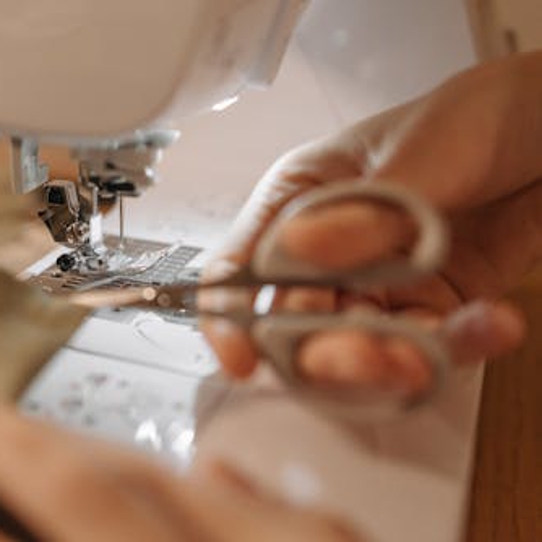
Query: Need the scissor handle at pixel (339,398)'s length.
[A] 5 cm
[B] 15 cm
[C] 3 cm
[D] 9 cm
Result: [A]
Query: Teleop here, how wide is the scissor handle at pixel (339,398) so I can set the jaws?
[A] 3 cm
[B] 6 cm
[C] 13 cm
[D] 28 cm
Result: [A]
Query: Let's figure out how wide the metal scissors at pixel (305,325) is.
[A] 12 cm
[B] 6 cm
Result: [B]
